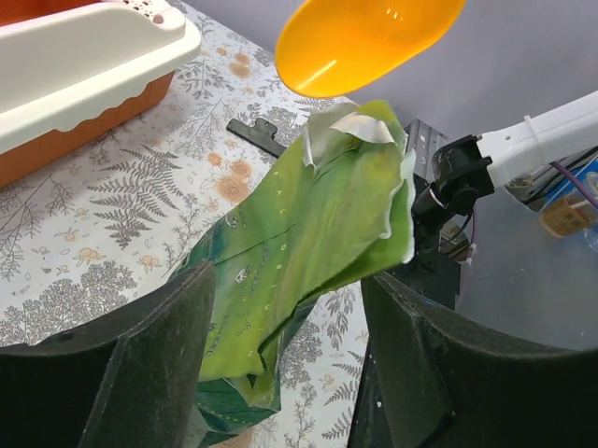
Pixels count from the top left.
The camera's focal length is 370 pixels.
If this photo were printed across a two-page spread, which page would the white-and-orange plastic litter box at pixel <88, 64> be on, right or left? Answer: left
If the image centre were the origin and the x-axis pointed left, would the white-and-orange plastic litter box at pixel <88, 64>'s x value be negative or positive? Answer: positive
